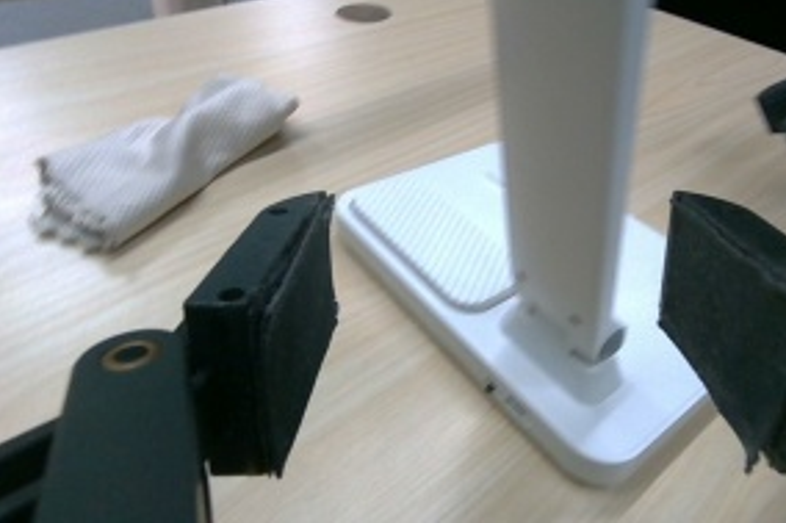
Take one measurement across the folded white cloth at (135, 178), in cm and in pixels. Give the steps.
Physical size: about 14.3 cm
Endpoints: (31, 224), (297, 107)
Apparent size = sqrt((297 - 31)^2 + (224 - 107)^2) = 291 px
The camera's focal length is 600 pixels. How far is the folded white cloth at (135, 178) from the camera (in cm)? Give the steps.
Depth = focal length * physical size / apparent size = 600 * 14.3 / 291 = 29.5 cm
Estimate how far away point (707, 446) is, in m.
0.211
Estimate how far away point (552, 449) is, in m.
0.199
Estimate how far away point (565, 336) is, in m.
0.198
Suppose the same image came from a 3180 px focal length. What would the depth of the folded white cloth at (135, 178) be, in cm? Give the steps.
Depth = focal length * physical size / apparent size = 3180 * 14.3 / 291 = 156.3 cm
